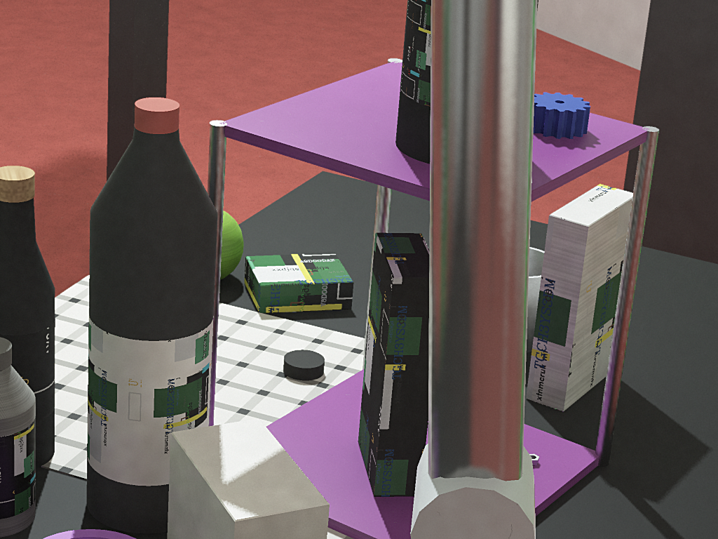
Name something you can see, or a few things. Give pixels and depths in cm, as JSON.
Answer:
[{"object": "bottle", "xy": [147, 321], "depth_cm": 117.9}, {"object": "box", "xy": [298, 283], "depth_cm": 160.5}]

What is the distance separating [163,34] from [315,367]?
4.646 feet

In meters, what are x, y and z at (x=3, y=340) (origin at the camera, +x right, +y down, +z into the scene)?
(-0.250, 0.050, 1.211)

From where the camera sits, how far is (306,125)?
4.031ft

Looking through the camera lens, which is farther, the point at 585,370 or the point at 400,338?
the point at 585,370

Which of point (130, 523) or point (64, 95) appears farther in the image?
point (64, 95)

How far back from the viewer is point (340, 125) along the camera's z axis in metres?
1.234

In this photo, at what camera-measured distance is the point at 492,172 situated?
2.885ft

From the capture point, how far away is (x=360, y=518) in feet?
4.167

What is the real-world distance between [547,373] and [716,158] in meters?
2.090

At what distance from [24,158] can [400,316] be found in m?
2.828

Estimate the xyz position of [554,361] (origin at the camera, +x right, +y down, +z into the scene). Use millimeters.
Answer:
(165, 78, 1459)

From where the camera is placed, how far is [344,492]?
4.276 feet

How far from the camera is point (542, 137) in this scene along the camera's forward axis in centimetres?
124.3

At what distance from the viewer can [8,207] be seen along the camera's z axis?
1.243m

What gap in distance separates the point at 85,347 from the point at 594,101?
3.306 meters

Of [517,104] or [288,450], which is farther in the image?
[288,450]

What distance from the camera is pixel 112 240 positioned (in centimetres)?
116.2
